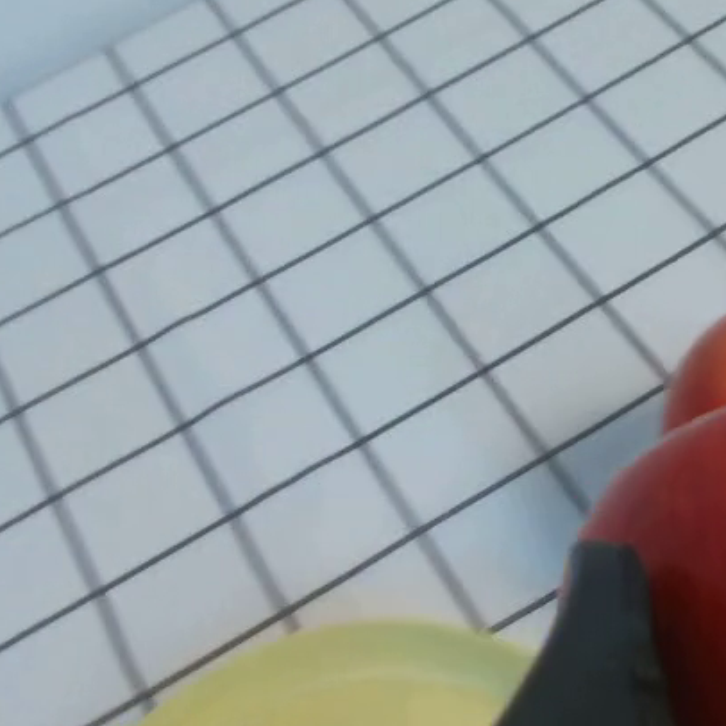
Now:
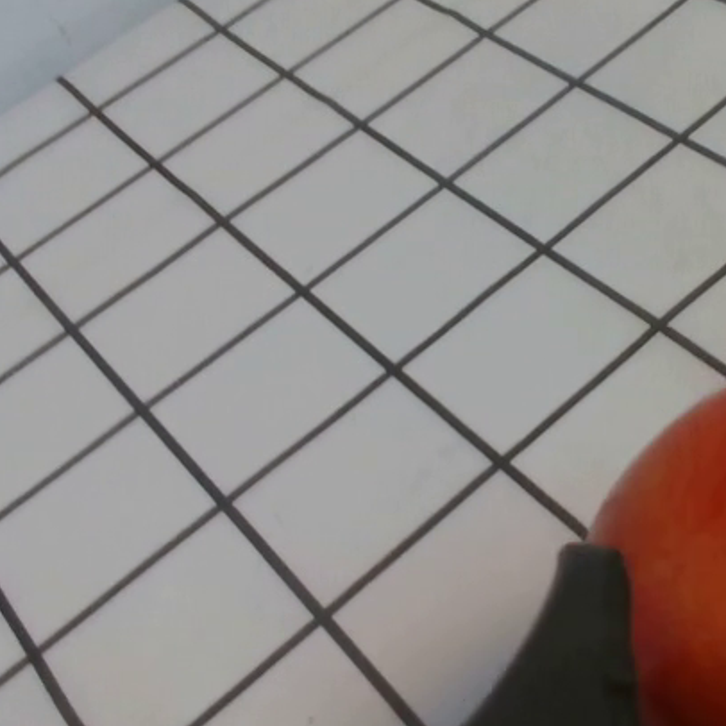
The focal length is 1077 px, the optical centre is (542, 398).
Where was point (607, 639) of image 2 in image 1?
on the gripper
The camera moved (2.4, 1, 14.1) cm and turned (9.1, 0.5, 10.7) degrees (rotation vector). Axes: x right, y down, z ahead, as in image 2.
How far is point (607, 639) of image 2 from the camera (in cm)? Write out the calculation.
Match in image 1: it moves with the camera, so can't triangulate
Depth: about 9.3 cm
